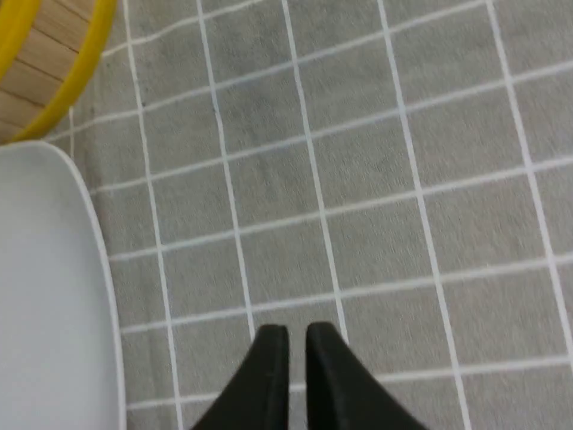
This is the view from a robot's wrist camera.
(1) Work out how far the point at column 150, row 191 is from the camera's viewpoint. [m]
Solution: Its depth is about 0.316 metres.
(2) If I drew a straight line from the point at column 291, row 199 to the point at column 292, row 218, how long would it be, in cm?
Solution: Approximately 1.0 centimetres.
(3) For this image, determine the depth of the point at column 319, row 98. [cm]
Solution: Depth: 28.9 centimetres.
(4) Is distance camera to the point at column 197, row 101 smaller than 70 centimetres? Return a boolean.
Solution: true
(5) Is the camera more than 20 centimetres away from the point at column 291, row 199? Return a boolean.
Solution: true
